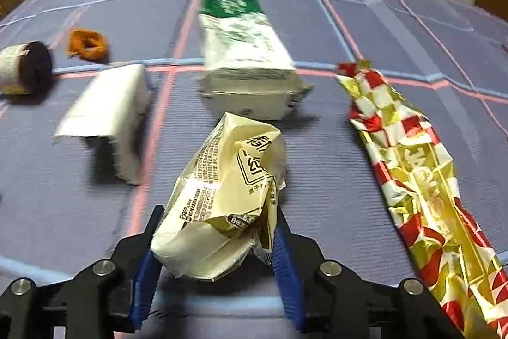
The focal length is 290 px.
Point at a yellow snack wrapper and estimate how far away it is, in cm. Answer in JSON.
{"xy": [221, 208], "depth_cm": 9.5}
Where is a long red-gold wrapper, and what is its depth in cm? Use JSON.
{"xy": [424, 212], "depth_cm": 11.6}
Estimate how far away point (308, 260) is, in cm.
8.1
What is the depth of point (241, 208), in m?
0.10
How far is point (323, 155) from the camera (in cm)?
16.1
